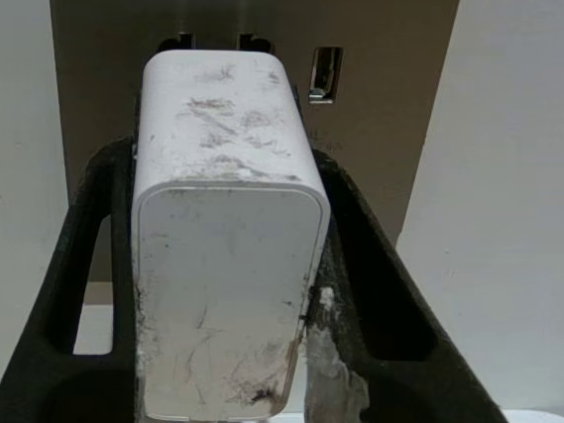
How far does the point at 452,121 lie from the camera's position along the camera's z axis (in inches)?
6.56

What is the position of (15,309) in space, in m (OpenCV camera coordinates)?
(-0.077, 0.029, 0.179)

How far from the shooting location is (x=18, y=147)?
150mm

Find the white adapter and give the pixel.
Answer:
(229,242)

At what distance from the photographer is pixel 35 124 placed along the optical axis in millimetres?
148

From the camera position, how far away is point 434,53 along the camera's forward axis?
0.479 feet

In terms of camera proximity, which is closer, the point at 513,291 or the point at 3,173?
the point at 3,173

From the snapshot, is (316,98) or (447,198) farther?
(447,198)

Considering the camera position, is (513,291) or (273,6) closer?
(273,6)

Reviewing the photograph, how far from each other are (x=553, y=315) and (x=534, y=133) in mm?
65

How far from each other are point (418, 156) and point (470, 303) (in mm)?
61

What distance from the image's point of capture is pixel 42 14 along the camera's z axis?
0.134m

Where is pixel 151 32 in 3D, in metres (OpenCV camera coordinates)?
(-0.027, -0.037, 0.130)

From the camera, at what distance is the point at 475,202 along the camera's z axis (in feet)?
0.596

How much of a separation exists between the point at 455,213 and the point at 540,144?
26 mm

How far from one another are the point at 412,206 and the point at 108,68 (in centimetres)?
8.8

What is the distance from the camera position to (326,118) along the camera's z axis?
150 mm

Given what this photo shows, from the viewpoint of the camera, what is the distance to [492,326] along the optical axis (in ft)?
0.686
